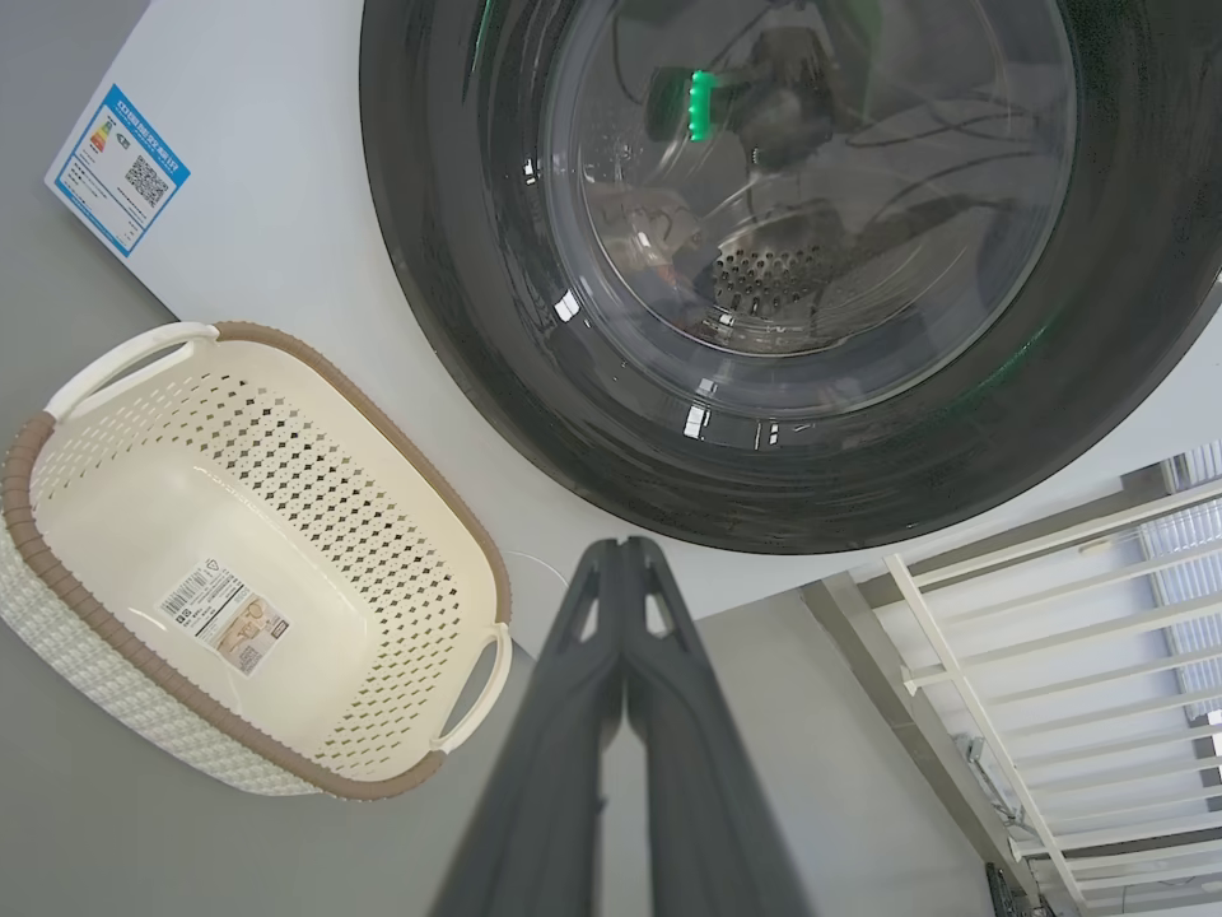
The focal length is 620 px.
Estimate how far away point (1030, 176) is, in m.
0.309
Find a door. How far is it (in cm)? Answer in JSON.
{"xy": [465, 320], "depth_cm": 37.2}
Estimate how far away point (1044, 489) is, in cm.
41.3
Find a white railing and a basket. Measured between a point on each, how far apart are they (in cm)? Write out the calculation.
White railing: pixel (1118, 609), depth ≈ 142.0 cm
Basket: pixel (209, 510), depth ≈ 43.6 cm
Gap in the image plane ≈ 146.9 cm
Depth gap = 142.0 - 43.6 = 98.4 cm
Total distance = √(gap in the image plane² + depth gap²) = √(146.9² + 98.4²) = 176.8 cm
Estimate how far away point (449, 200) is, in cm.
33.8
